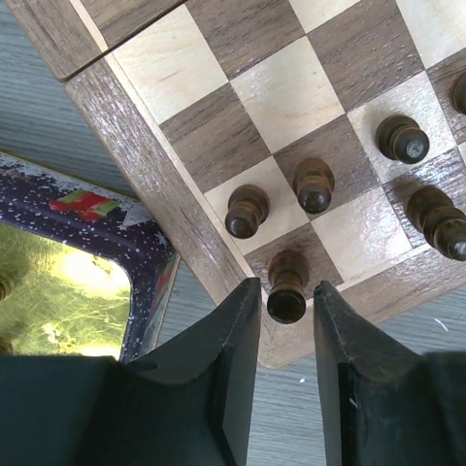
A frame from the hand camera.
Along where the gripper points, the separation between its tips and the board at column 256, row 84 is 5.3 cm.
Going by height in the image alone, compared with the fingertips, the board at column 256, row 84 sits higher.
